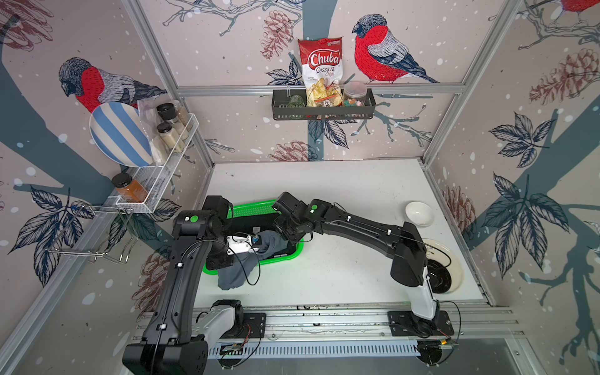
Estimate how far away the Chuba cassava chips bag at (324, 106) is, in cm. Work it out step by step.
Edge pixels: (307, 107), (342, 106)
Real size ≈ 14.3 cm
Size in pixels = √((342 − 307)² + (107 − 106)²) = 35 px
Focal length ≈ 230 px
Depth = focal length × real size / size in pixels = 230 × 14.3 / 35 = 94.0 cm
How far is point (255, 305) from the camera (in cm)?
79.7
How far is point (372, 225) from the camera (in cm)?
52.4
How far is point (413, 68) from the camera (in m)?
0.920
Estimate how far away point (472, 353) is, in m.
0.697
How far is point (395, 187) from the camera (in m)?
1.124
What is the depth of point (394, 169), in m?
1.217
